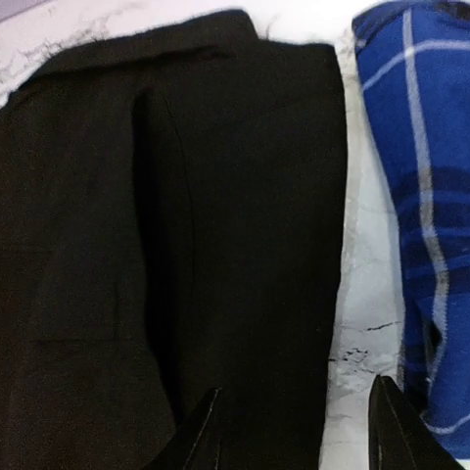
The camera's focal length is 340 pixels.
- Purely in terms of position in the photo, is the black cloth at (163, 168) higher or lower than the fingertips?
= higher
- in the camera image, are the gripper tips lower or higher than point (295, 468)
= higher
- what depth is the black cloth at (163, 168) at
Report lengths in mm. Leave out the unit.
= 138
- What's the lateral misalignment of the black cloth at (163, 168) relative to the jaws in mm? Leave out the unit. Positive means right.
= -53
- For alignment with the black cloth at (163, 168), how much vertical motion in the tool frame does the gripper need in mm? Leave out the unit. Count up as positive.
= +52
